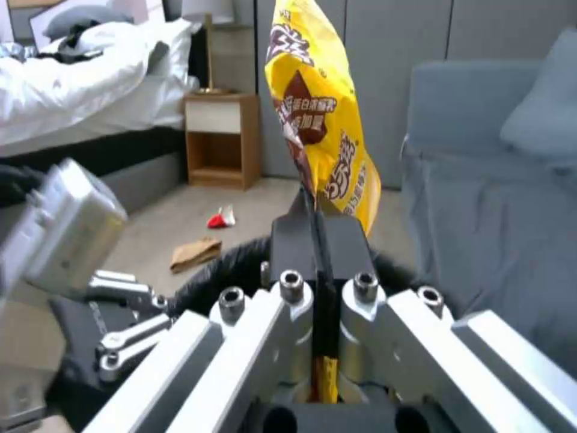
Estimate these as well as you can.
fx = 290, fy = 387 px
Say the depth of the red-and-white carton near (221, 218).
The distance from the camera to the red-and-white carton near (221, 218) is 1.39m.
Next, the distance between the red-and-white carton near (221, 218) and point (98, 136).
Straight-line distance, the red-and-white carton near (221, 218) to point (98, 136): 0.61m.
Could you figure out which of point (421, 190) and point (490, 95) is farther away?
In terms of distance to the camera, between point (421, 190) and point (490, 95) the larger belongs to point (490, 95).
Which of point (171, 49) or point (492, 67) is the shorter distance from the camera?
Of point (171, 49) and point (492, 67), the lower depth value goes to point (492, 67).
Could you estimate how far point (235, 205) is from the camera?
The depth of point (235, 205) is 1.60m.
